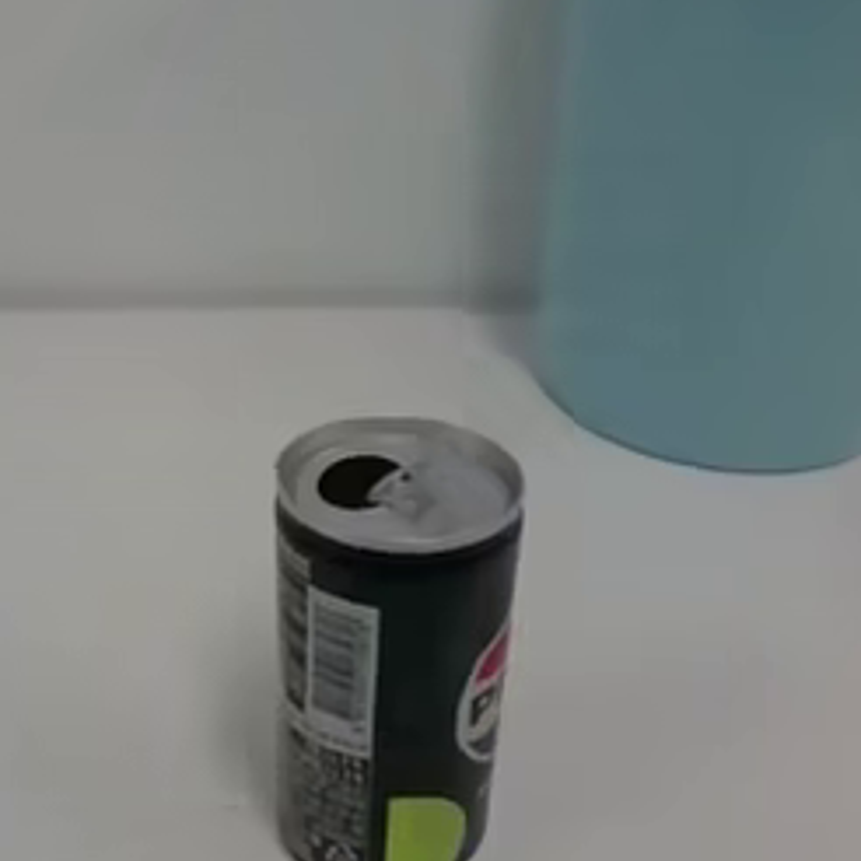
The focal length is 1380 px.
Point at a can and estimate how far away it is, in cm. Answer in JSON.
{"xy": [400, 659], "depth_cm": 28.7}
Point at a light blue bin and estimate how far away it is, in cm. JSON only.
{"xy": [775, 113], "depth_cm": 44.3}
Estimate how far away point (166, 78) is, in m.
0.524
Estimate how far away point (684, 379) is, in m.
0.501
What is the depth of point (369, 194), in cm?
57.2
